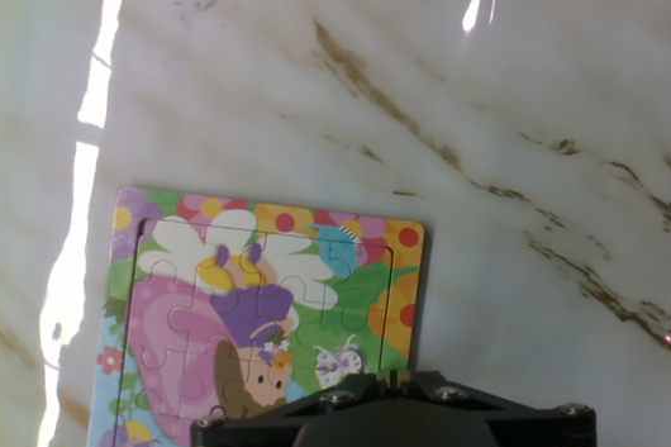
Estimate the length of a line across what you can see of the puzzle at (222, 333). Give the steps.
Real size ≈ 14.7 cm
Edge pixels: (103, 320), (408, 355)
Size in pixels = sqrt((408 - 103)^2 + (355 - 320)^2) = 307 px
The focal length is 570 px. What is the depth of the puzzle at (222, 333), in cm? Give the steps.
Depth = focal length * real size / size in pixels = 570 * 14.7 / 307 = 27.3 cm
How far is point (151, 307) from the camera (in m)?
0.27
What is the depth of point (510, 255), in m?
0.26
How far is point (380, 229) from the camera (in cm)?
26.3
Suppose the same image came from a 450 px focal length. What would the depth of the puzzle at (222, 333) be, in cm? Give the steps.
Depth = focal length * real size / size in pixels = 450 * 14.7 / 307 = 21.5 cm
